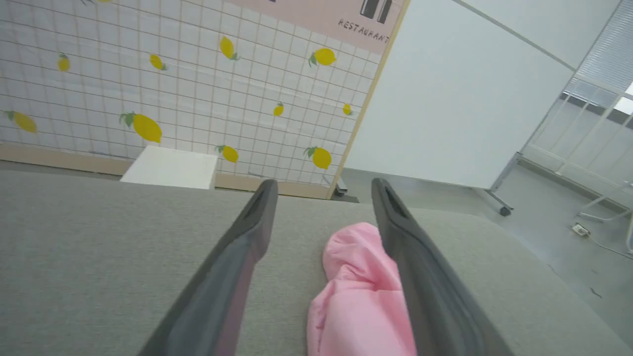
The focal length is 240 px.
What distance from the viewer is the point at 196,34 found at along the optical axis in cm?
64.9

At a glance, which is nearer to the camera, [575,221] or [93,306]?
[93,306]

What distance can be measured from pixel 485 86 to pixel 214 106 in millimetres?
1200

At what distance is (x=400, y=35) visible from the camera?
93.0cm

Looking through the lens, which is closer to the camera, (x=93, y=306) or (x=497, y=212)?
(x=93, y=306)

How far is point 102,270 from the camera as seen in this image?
0.739 feet

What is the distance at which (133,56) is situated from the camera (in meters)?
0.644

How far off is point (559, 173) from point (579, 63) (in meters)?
1.953

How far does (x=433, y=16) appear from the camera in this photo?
917mm

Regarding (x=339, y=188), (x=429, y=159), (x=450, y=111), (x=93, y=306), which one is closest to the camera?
(x=93, y=306)

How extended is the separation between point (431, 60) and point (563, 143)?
2710 millimetres

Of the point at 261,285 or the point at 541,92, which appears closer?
the point at 261,285

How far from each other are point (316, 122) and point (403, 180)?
0.805 m

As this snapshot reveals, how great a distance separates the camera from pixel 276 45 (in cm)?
70.4

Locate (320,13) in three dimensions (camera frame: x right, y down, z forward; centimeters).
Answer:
(1.7, -44.0, 68.4)

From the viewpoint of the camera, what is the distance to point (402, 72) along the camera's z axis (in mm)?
1014

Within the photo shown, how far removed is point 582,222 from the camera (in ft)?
5.600

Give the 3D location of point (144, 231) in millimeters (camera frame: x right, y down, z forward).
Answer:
(-198, 73, 279)

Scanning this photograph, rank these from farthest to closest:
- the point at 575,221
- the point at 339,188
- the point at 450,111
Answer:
1. the point at 575,221
2. the point at 450,111
3. the point at 339,188

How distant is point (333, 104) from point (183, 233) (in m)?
0.656

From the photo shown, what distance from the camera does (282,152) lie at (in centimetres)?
89.3

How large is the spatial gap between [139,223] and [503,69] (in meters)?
1.459

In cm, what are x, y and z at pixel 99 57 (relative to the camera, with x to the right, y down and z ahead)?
(-57.3, -29.7, 62.7)
